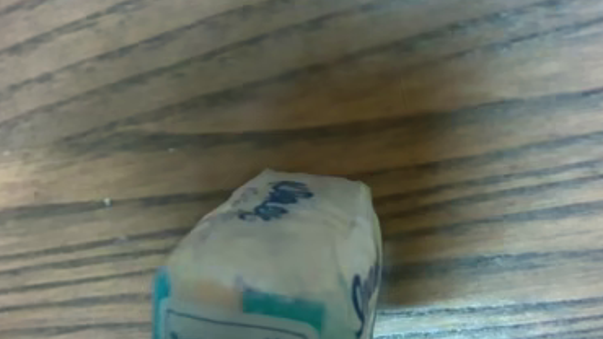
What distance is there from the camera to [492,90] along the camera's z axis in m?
0.099

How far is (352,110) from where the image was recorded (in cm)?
10.3

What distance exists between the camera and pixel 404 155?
0.342 feet

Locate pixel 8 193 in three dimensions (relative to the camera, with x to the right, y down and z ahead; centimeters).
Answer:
(-6.6, 0.5, 11.7)

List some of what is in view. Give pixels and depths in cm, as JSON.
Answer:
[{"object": "soft teal-and-white tissue packet", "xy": [264, 310], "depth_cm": 6.9}]

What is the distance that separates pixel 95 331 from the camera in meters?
0.122

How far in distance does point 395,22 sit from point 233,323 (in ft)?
0.203

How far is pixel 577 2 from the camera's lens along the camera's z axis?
0.310 ft

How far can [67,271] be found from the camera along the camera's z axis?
0.393ft

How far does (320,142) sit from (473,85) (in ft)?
0.101

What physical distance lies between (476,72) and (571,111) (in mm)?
19

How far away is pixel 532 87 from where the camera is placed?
98mm

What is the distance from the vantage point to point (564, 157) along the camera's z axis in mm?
100

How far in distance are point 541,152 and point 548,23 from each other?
23 mm

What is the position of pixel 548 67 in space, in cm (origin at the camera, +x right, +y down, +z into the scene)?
(4.5, -1.8, 9.7)
